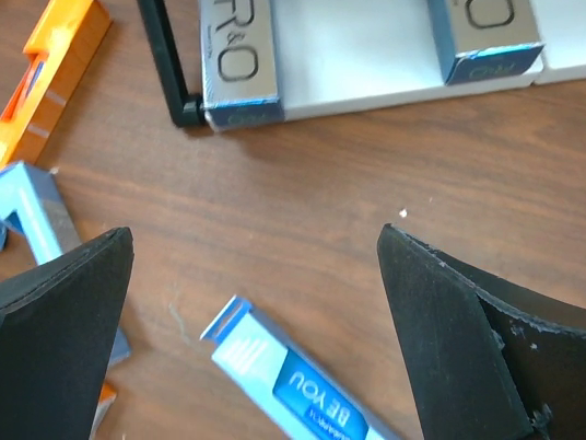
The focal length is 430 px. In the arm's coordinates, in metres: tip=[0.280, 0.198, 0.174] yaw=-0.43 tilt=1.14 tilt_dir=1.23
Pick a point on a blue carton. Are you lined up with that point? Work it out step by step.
Blue carton: pixel (299, 385)
Going straight down, the gripper lands at: (296, 265)
Gap right in the picture: about 0.003 m
Gap up in the picture: about -0.074 m
Picture right, in the arm's axes = (cos(yaw), sin(yaw)) = (cos(-0.43), sin(-0.43)) = (0.909, -0.417)
Picture up, in the arm's axes = (-sin(yaw), cos(yaw)) = (0.417, 0.909)
Move = gap right * picture right + gap up * picture up = 0.003 * (0.909, -0.417) + (-0.074) * (0.417, 0.909) = (-0.028, -0.069) m
Target = tip + move = (0.280, 0.198) + (-0.028, -0.069) = (0.252, 0.129) m
Distance to move = sqrt((-0.028)^2 + (-0.069)^2) = 0.074 m
Lined up (within 0.02 m)? 0.074 >= 0.02, so no
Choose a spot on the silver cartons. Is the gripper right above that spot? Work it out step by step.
Silver cartons: pixel (239, 46)
Going straight down, the gripper lands at: (296, 265)
Gap right in the picture: about -0.026 m
Gap up in the picture: about 0.130 m
Picture right, in the arm's axes = (cos(yaw), sin(yaw)) = (cos(-0.43), sin(-0.43)) = (0.909, -0.417)
Picture up, in the arm's axes = (-sin(yaw), cos(yaw)) = (0.417, 0.909)
Move = gap right * picture right + gap up * picture up = -0.026 * (0.909, -0.417) + 0.130 * (0.417, 0.909) = (0.031, 0.129) m
Target = tip + move = (0.280, 0.198) + (0.031, 0.129) = (0.311, 0.327) m
Distance to move = sqrt(0.031^2 + 0.129^2) = 0.133 m
Lined up (within 0.02 m)? 0.133 >= 0.02, so no
